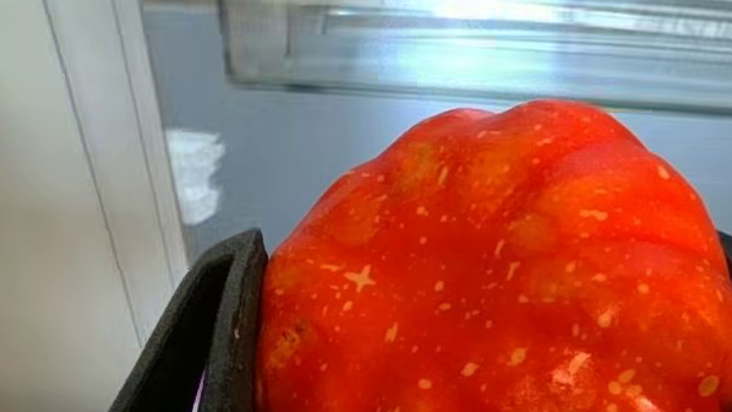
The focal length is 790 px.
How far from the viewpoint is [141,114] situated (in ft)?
2.27

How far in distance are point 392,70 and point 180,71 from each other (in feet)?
0.75

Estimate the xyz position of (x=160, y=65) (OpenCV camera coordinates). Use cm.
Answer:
(-13.6, -9.3, 55.9)

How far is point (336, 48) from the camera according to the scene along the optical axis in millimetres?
376

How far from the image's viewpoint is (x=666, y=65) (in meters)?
0.39

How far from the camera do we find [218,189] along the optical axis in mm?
631

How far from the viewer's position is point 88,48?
0.65 m

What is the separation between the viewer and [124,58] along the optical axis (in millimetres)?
655

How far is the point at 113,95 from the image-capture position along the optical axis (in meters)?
0.68

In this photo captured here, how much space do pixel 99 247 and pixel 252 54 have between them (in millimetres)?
488

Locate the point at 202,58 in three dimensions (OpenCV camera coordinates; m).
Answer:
(-0.107, -0.097, 0.551)

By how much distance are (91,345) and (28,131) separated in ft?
0.96

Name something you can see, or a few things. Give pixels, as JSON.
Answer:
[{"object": "orange-red fruit", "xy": [496, 361]}]

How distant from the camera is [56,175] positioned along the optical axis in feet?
2.43
